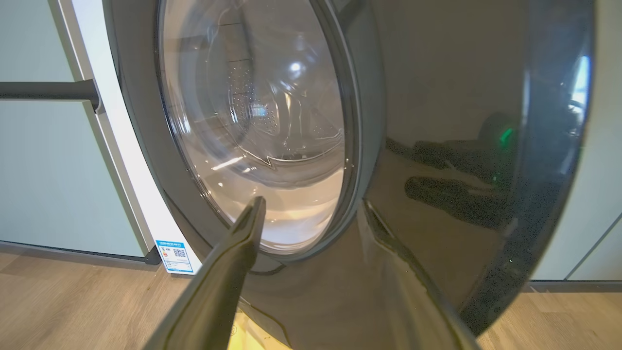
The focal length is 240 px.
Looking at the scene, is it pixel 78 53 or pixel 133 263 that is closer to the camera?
pixel 78 53

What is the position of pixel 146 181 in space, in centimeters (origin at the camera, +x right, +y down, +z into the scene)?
(-31.9, 1.9, 45.1)

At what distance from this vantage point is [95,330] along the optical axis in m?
0.50

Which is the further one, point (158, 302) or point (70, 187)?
point (158, 302)

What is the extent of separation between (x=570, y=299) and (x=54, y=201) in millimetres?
1318

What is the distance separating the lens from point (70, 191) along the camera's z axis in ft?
1.54

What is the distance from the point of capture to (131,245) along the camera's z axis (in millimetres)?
551

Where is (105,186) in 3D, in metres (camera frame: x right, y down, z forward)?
(-0.412, 0.031, 0.460)

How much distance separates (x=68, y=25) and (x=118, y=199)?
31.7 cm

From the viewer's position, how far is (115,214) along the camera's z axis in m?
0.50

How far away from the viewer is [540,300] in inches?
24.26

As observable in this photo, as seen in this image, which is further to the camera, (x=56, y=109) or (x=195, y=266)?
(x=195, y=266)

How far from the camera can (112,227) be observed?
1.706 ft

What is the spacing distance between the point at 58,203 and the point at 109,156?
21.2cm

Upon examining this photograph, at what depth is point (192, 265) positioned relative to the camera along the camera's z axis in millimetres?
580

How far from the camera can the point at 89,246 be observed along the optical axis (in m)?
0.56

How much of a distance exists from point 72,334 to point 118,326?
9.8 cm
